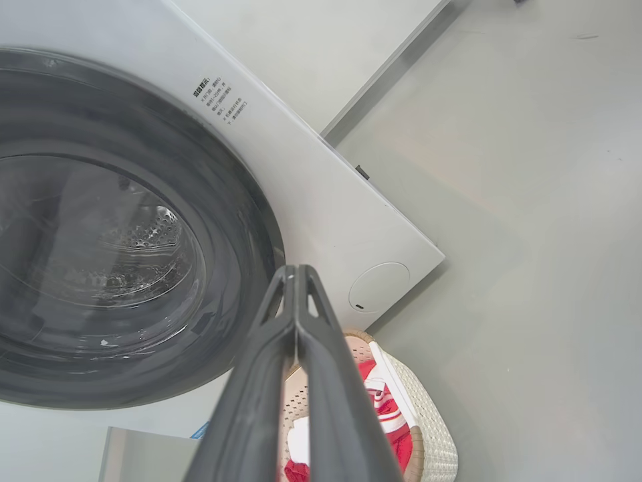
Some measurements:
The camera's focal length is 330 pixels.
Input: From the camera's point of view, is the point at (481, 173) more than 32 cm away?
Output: yes
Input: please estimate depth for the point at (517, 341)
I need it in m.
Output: 0.45 m
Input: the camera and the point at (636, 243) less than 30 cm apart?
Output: no
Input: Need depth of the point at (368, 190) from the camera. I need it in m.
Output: 0.46 m
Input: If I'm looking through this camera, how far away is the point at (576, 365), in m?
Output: 0.39 m
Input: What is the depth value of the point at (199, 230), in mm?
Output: 412 mm
